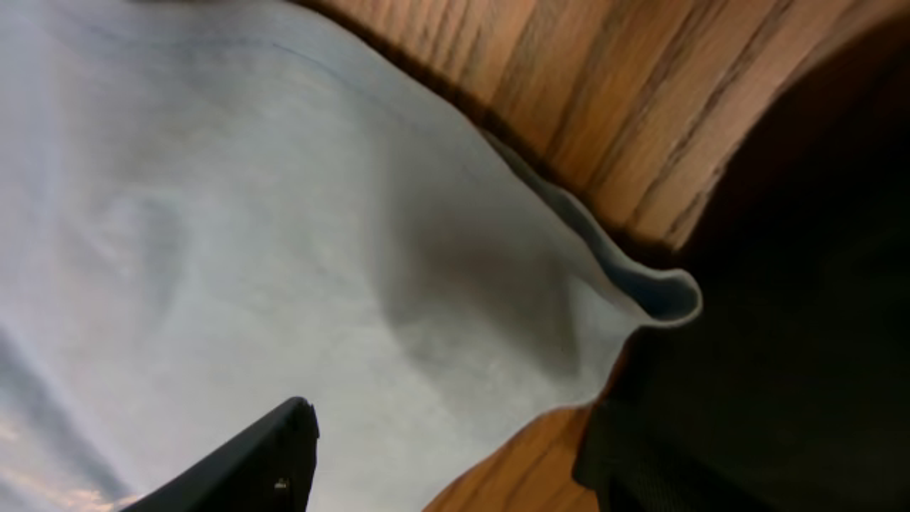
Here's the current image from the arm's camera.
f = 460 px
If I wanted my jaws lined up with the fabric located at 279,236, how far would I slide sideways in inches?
left by 1.7 in
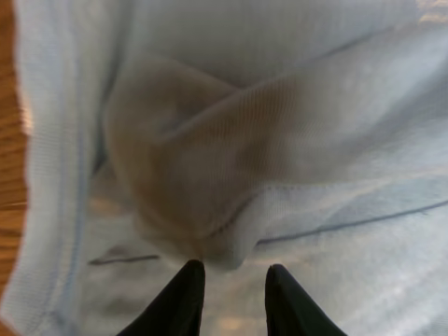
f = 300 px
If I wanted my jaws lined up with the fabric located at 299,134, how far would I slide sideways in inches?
right by 0.9 in
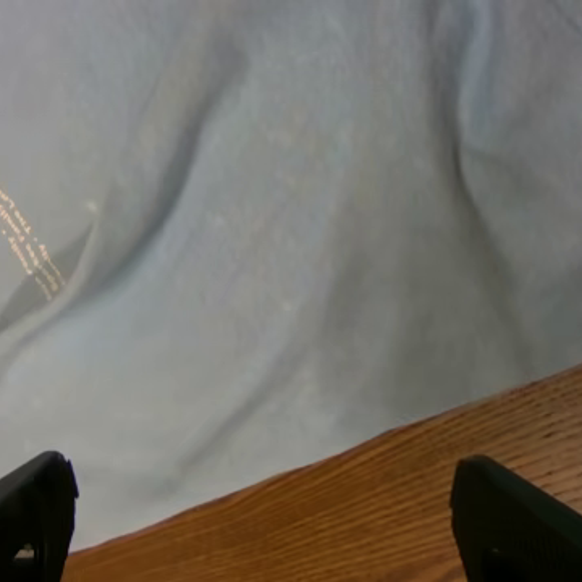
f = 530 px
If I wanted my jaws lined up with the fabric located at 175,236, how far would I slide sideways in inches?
left by 1.3 in
